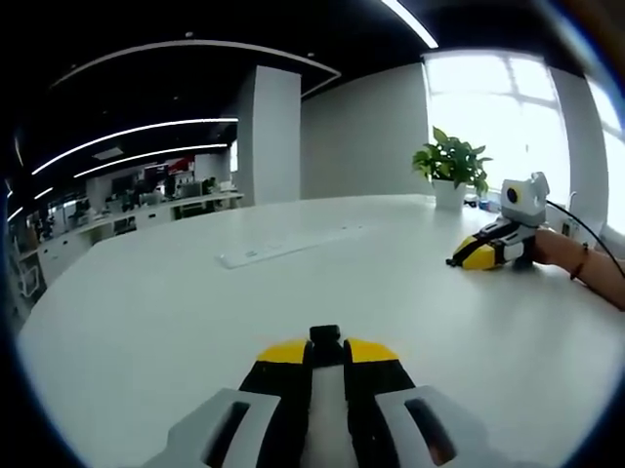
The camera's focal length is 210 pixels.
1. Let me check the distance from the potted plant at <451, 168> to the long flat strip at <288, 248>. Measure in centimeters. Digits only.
71.3
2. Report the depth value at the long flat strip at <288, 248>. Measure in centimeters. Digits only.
29.7
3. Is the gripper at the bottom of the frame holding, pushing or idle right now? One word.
Idle
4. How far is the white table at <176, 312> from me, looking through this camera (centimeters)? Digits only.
13.9
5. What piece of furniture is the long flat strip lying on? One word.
Table
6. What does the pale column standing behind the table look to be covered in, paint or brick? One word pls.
Paint
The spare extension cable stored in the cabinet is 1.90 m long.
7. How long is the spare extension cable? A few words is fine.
1.90 m long
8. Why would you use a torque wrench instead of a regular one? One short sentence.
It lets you tighten a fastener to a set torque without overdoing it.
